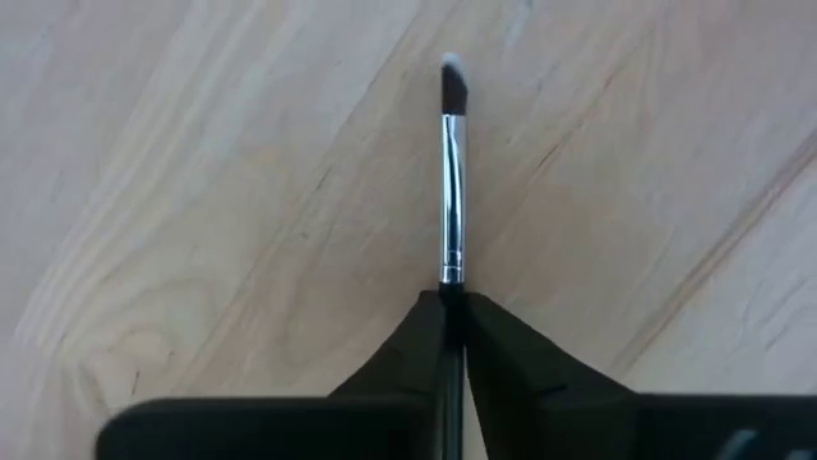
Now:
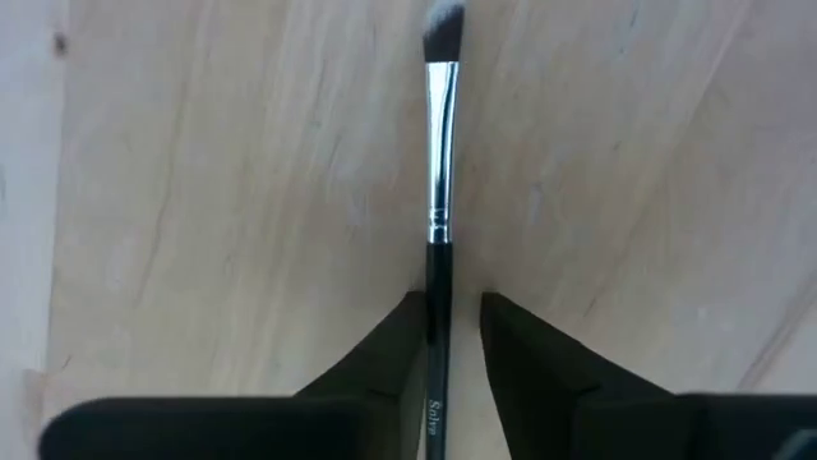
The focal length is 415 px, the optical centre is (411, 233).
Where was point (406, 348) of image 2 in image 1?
on the gripper
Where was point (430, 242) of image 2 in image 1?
moved
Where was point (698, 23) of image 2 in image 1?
out of view
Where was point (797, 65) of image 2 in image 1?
out of view
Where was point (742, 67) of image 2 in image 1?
out of view
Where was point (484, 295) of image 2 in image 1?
on the gripper
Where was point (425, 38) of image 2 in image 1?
moved
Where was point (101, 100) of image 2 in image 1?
out of view
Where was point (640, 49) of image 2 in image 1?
out of view
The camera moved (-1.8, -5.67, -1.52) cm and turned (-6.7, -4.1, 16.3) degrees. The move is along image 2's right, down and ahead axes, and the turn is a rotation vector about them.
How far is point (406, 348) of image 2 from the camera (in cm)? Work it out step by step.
In image 1: it moves with the camera, so can't triangulate
Depth ≈ 6.6 cm
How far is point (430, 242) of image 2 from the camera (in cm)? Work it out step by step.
In image 1: it moved, so can't triangulate
Depth ≈ 8.0 cm
